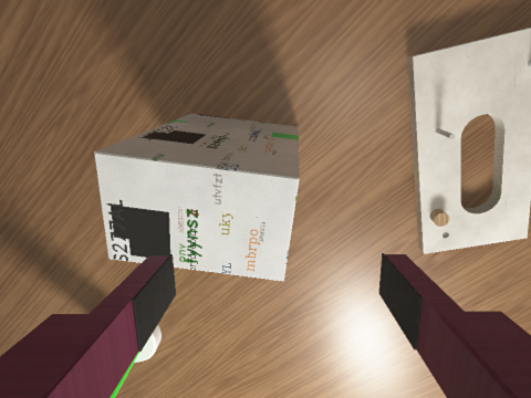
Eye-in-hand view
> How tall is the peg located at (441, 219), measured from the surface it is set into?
0.4 inches.
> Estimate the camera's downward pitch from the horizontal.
66 degrees.
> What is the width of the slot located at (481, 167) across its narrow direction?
1.6 inches.
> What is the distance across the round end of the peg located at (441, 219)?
0.6 inches.
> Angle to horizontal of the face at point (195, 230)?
0 degrees.
